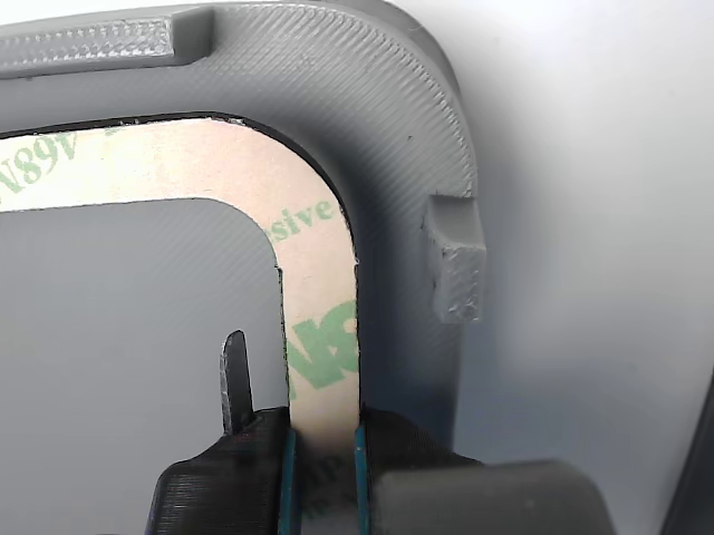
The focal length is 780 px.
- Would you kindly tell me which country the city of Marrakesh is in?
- Morocco
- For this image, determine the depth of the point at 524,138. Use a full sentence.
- From the look of it, the point at 524,138 is 17.4 centimetres from the camera.
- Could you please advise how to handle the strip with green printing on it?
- Grip it gently by its edges and avoid creasing or tearing it.
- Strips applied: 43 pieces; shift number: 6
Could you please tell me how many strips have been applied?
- 43 pieces
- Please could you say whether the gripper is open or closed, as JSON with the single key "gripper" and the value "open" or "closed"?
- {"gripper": "closed"}
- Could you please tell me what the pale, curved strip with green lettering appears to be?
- It appears to be a strip of adhesive tape with a printed paper backing.
